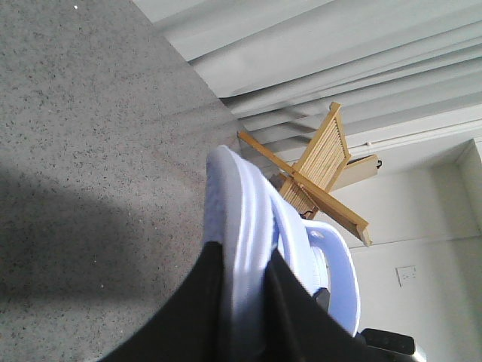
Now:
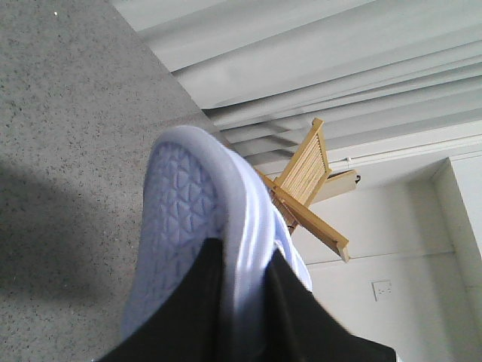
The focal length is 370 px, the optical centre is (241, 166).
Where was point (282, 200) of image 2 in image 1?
[301, 186]
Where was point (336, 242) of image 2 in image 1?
[356, 225]
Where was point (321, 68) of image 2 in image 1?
[336, 51]
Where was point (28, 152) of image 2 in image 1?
[57, 138]
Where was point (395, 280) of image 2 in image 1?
[420, 265]
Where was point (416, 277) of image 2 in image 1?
[441, 261]
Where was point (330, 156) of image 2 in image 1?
[350, 141]
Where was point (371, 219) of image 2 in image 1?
[394, 205]
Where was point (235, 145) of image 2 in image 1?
[253, 133]
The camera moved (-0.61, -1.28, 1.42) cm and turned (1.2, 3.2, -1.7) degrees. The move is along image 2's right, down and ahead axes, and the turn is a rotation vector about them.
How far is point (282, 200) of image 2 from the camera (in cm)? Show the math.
Match in image 1: (301, 186)
Lens distortion: small
Corrected for the turn = (301, 186) rotated by (-1.2, -3.2, 1.7) degrees = (279, 195)
Parallax in y = 195 − 200 = -5 px, too small to triangulate
Estimated depth ≈ 88.2 cm
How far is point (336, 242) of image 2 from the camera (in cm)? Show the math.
Match in image 1: (356, 225)
Lens distortion: small
Corrected for the turn = (356, 225) rotated by (-1.2, -3.2, 1.7) degrees = (332, 235)
Parallax in y = 235 − 242 = -7 px, too small to triangulate
Estimated depth ≈ 81.8 cm
